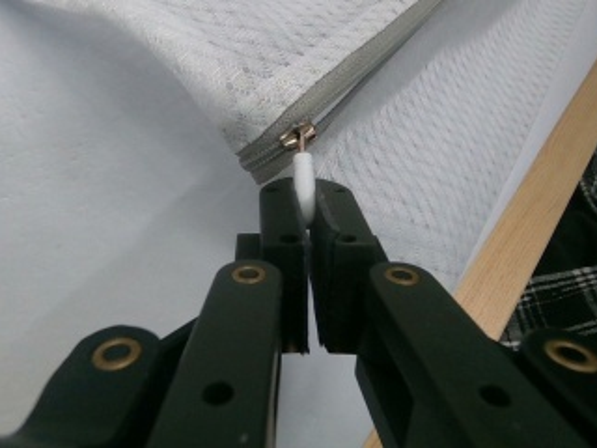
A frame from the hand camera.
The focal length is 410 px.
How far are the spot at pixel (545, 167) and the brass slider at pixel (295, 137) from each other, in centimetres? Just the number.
15.4

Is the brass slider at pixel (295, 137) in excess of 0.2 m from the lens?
No

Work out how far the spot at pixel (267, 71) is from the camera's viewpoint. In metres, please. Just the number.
0.129

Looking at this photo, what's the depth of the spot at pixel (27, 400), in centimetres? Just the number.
10.2

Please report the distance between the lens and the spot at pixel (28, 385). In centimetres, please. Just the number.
10.3

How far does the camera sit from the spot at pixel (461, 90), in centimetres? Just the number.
20.6

